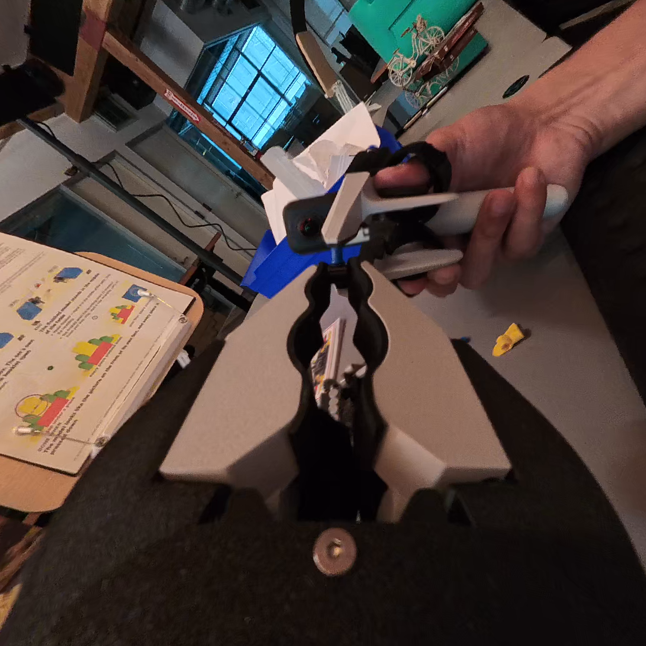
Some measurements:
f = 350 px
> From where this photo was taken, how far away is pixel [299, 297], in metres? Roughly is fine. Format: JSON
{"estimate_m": 0.11}
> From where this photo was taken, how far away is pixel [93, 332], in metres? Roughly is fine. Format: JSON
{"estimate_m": 0.51}
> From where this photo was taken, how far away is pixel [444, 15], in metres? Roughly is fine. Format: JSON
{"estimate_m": 0.98}
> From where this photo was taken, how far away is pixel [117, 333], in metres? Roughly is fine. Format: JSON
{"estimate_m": 0.52}
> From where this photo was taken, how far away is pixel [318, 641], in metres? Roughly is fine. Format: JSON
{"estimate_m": 0.04}
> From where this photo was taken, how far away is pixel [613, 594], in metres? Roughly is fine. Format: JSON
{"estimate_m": 0.05}
